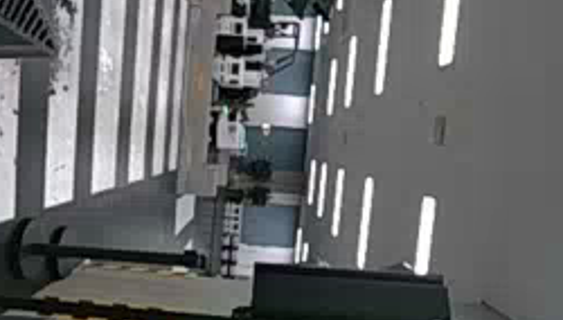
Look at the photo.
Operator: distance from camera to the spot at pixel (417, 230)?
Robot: 4.73 meters.
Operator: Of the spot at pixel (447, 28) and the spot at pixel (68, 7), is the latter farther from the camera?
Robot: No.
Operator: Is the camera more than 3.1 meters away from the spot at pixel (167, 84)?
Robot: Yes.
